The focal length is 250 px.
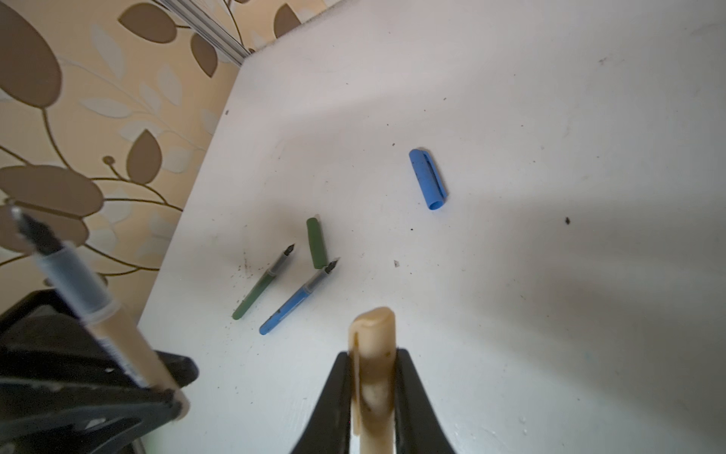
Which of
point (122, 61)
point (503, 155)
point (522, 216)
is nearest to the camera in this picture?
point (522, 216)

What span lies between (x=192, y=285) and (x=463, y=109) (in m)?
0.475

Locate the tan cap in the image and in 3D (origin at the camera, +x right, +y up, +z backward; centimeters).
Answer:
(373, 354), at (0.1, -4.1, -8.2)

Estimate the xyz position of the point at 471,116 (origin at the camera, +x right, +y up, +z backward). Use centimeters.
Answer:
(8.6, 8.4, -22.0)

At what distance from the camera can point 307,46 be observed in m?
0.450

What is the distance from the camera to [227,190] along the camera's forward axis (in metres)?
0.459

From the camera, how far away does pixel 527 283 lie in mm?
161

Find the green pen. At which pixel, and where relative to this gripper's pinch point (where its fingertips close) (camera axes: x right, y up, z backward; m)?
[259, 285], offset (-0.134, -0.023, -0.211)

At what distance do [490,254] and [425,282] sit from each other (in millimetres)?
52

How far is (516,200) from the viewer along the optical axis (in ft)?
0.589

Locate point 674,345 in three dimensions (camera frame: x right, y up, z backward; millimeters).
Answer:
(144, -57, -121)

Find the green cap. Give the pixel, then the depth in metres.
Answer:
[316, 243], 0.270 metres

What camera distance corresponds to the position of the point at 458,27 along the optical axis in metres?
0.260

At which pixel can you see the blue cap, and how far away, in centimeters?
(427,179), 21.4 centimeters

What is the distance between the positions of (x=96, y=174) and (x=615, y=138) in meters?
0.780

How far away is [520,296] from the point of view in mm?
162

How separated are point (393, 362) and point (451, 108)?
0.216 metres

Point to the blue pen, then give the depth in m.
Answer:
[294, 299], 0.263 m

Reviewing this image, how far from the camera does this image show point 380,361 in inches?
3.23

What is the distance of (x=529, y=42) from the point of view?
0.211 metres

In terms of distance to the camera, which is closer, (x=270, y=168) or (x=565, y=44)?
(x=565, y=44)

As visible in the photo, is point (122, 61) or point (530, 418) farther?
point (122, 61)
